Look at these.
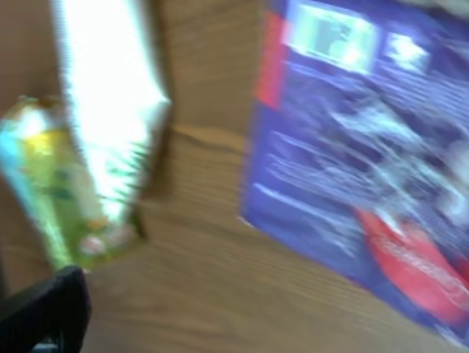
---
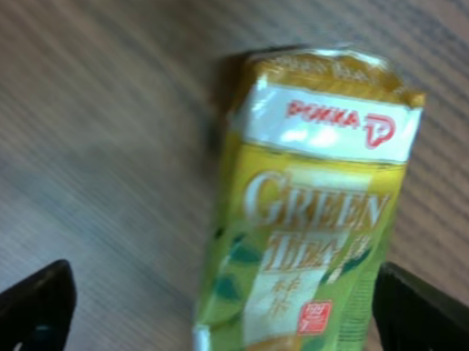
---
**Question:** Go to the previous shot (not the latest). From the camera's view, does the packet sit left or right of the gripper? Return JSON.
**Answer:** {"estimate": "left"}

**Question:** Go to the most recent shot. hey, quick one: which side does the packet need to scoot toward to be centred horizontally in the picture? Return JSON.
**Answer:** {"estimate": "left"}

